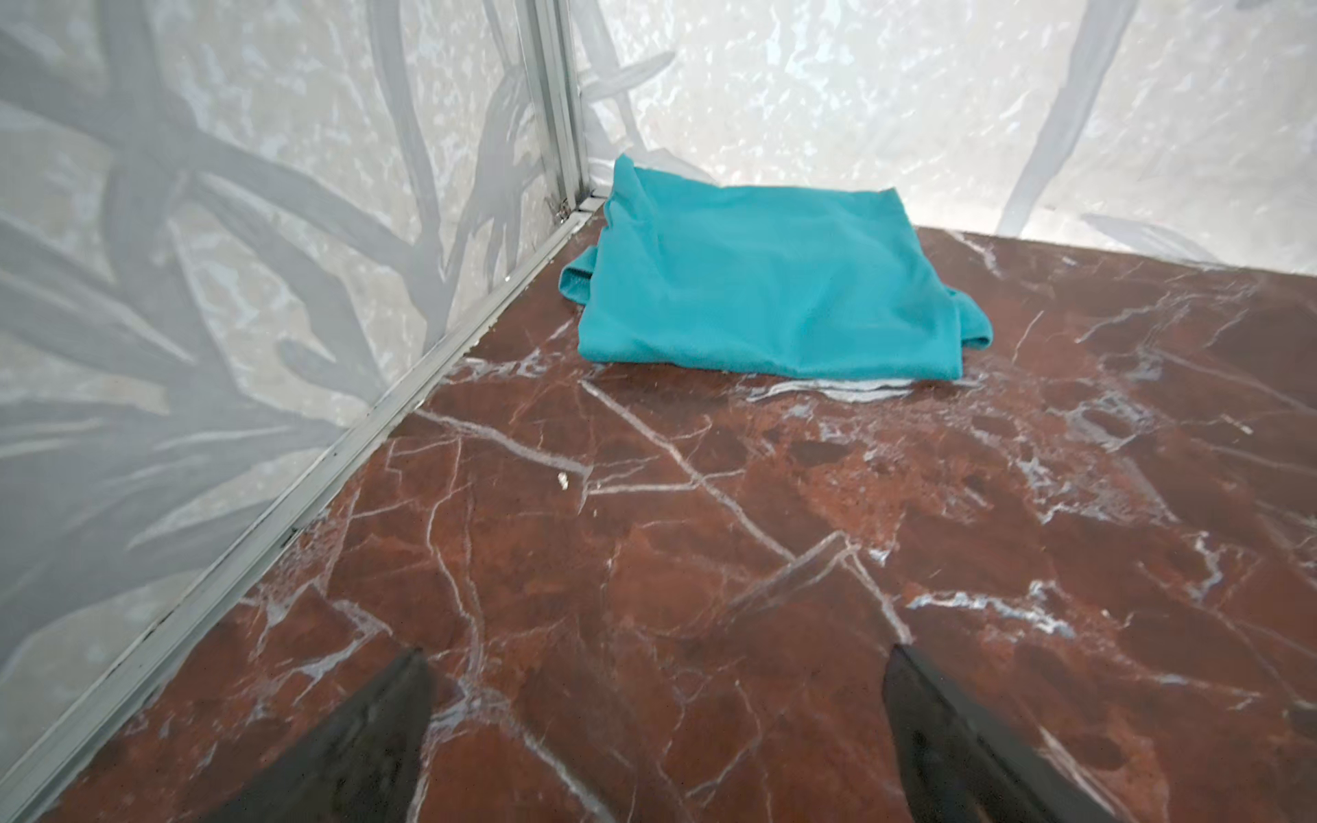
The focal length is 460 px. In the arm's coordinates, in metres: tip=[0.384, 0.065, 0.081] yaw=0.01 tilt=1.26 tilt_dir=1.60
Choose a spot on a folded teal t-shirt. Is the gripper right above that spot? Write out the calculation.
Folded teal t-shirt: at (770, 278)
Going straight down, the gripper lands at: (661, 761)
Offset right in the picture ≈ 0.069 m
Offset up in the picture ≈ 0.216 m
Picture right, in the arm's axes = (cos(yaw), sin(yaw)) = (cos(0.01), sin(0.01)) = (1.000, 0.010)
Picture up, in the arm's axes = (-sin(yaw), cos(yaw)) = (-0.010, 1.000)
Move = offset right × picture right + offset up × picture up = 0.069 × (1.000, 0.010) + 0.216 × (-0.010, 1.000) = (0.067, 0.217) m
Target = tip + move = (0.384, 0.065) + (0.067, 0.217) = (0.451, 0.282) m
Distance to move = √(0.067² + 0.217²) = 0.227 m
Lined up (within 0.02 m)? 0.227 ≥ 0.02, so no
